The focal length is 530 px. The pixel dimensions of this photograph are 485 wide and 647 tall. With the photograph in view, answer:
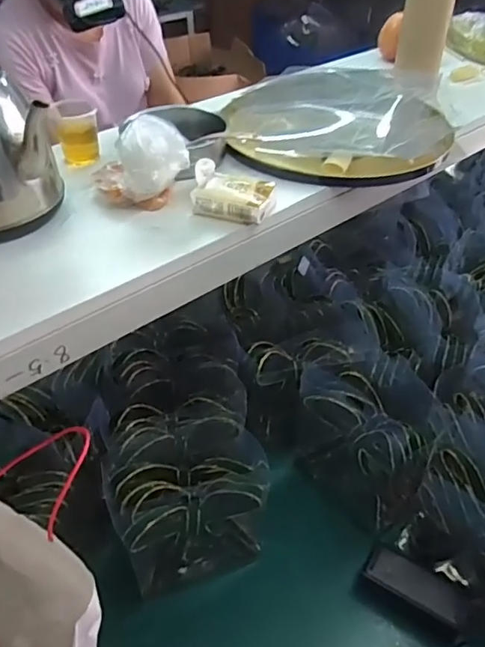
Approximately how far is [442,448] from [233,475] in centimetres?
28.4

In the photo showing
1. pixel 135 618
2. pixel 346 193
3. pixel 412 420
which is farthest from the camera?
pixel 412 420

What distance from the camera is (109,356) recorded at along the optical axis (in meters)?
0.85

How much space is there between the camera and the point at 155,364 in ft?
2.74

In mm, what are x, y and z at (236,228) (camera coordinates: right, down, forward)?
(-7, -97, 536)

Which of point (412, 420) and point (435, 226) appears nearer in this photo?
point (412, 420)

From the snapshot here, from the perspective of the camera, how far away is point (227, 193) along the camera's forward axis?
523mm

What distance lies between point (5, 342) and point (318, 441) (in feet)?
1.88

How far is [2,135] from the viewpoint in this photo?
1.586 feet

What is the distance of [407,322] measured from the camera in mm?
919

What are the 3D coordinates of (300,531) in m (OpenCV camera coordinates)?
(0.094, 0.337, 0.865)

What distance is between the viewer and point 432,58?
2.612 feet

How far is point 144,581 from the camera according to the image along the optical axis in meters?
0.72

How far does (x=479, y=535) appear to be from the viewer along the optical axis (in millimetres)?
658

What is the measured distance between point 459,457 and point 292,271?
432 mm

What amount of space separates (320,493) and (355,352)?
0.24 m

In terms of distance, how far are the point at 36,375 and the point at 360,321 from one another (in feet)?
1.84

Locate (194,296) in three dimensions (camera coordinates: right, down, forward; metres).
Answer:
(-0.049, -0.027, 0.536)

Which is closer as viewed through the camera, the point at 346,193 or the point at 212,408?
the point at 346,193

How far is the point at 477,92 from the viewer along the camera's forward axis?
894 millimetres

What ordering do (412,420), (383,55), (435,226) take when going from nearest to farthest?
(412,420) < (383,55) < (435,226)

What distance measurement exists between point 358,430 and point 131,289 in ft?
1.38
